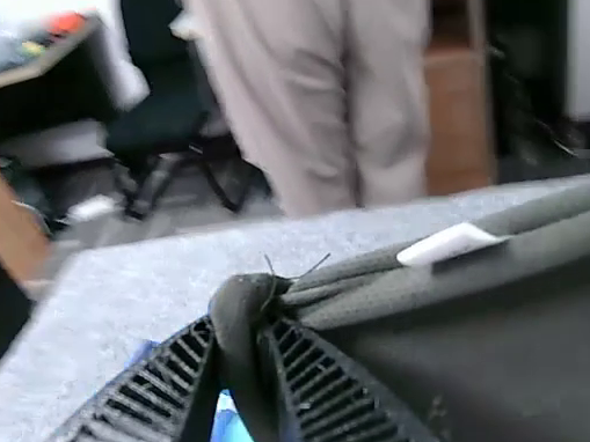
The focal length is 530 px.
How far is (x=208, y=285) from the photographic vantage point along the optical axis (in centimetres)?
61.2

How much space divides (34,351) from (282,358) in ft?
2.051

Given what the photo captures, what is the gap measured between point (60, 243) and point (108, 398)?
225.8 centimetres

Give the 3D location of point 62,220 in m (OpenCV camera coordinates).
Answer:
(-1.012, -0.003, 2.242)

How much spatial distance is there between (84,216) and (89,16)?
0.824 meters

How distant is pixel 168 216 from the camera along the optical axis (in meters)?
2.034

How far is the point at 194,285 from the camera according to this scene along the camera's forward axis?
62.1 centimetres

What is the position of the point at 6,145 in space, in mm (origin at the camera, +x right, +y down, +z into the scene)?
(-1380, -363, 2465)

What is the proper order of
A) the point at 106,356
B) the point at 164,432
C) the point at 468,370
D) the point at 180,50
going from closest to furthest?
1. the point at 164,432
2. the point at 468,370
3. the point at 106,356
4. the point at 180,50

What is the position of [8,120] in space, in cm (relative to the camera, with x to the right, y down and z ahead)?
(-130.7, -45.8, 235.5)

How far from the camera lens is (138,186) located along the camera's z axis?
2129 mm

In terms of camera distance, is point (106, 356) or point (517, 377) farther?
point (106, 356)

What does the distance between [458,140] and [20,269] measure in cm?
158.1

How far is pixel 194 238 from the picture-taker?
2.287 feet

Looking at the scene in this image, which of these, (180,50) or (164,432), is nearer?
(164,432)

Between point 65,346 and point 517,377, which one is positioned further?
point 65,346

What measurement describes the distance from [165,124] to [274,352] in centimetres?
168.4

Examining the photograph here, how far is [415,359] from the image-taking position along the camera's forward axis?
145mm

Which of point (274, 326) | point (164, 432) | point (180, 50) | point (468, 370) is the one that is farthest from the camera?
point (180, 50)

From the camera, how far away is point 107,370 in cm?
55.8

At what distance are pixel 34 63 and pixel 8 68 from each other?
9.4 centimetres

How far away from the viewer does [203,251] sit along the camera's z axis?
2.183ft

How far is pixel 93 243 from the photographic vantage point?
81.42 inches
